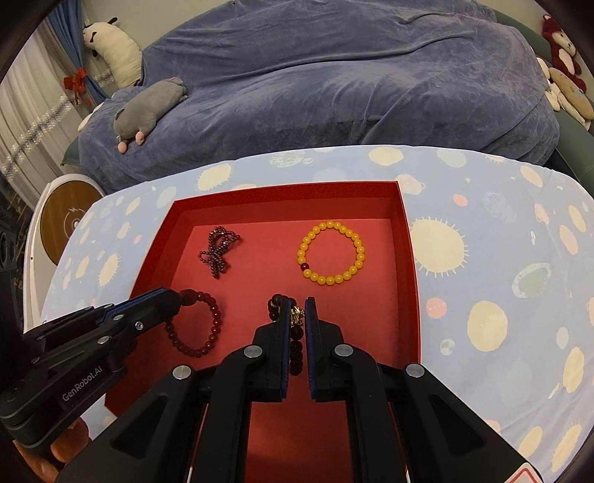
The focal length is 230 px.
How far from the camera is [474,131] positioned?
20.37 inches

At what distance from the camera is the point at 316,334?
0.091 meters

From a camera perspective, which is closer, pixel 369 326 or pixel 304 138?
pixel 369 326

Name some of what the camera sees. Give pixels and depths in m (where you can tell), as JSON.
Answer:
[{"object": "garnet bead strand", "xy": [219, 250]}, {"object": "dark red bead bracelet", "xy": [211, 327]}, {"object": "grey plush toy", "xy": [148, 106], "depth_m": 0.700}, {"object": "yellow bead bracelet", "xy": [331, 253]}, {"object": "red tray", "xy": [281, 191], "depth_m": 0.211}]

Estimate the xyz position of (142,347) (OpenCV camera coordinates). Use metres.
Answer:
(-0.160, 0.100, 0.180)

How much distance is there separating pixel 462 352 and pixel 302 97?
0.727m

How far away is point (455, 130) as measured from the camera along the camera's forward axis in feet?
1.781

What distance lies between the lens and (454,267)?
0.579ft

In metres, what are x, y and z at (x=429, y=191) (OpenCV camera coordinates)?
(0.151, -0.068, 0.228)

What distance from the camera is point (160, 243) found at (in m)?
0.220

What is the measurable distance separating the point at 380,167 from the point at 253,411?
29.5 centimetres

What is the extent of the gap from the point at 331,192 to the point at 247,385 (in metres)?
0.174

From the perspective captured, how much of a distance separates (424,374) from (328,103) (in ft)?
2.337

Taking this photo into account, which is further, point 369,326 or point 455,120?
point 455,120

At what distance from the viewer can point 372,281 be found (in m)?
0.189

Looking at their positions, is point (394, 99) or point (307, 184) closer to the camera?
point (307, 184)

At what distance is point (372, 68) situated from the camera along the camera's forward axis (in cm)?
60.7

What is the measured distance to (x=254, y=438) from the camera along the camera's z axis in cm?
13.6
